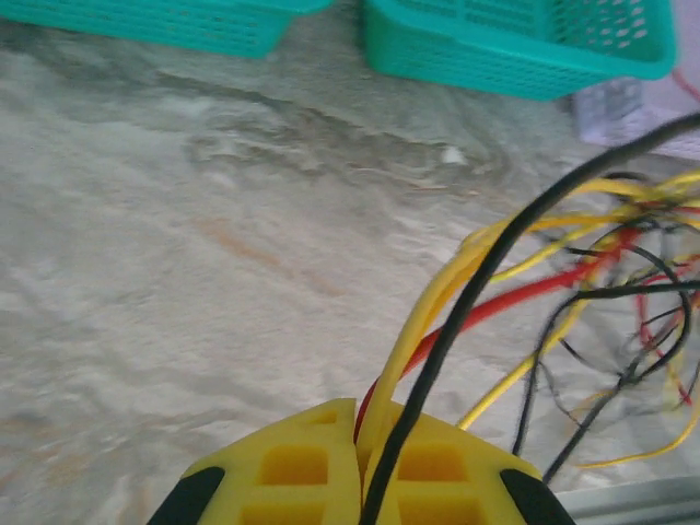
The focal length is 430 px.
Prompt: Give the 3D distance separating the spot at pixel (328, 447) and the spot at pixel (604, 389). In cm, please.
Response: 39.7

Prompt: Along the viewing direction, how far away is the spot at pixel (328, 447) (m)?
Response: 0.071

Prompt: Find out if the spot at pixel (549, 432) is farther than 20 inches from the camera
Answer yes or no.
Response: No.

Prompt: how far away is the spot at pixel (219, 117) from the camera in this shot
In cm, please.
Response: 33.3

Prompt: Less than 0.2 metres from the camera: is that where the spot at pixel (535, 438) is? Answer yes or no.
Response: No.

